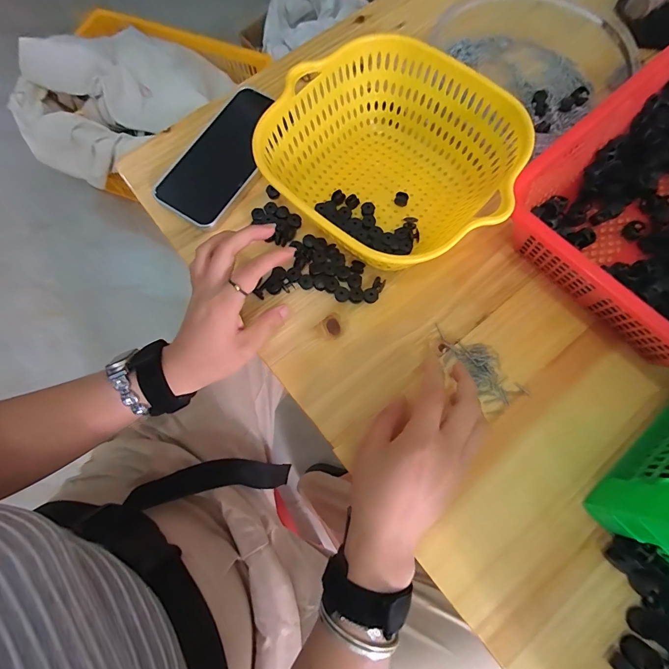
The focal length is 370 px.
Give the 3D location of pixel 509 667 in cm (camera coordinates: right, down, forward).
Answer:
(12.8, 24.5, 27.1)

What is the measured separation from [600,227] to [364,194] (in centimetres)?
24.2

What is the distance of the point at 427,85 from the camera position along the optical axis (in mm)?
360

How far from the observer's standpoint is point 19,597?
196 mm

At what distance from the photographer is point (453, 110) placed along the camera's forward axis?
36.0cm

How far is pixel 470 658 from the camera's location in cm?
44.7

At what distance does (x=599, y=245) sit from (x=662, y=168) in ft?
0.363

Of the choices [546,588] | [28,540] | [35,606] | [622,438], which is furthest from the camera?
[622,438]

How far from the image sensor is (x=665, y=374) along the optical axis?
0.327 metres

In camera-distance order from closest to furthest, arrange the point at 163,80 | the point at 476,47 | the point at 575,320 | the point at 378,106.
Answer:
1. the point at 575,320
2. the point at 378,106
3. the point at 476,47
4. the point at 163,80

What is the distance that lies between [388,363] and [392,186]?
19.2 centimetres

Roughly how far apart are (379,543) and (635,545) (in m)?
0.193

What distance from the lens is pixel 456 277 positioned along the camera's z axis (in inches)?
14.26

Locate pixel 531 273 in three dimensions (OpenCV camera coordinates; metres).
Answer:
(0.193, -0.060, 0.362)

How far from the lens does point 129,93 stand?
1106 mm

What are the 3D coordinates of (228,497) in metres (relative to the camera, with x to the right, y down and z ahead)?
(-0.114, 0.175, 0.396)

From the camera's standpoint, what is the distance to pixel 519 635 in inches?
10.80

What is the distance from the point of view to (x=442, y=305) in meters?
0.354

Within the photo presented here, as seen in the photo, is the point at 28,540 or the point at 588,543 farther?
the point at 588,543

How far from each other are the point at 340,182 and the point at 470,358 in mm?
226

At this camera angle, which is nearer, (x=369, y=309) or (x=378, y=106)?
(x=369, y=309)

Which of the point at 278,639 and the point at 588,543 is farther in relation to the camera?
the point at 278,639

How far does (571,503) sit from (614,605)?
0.074m
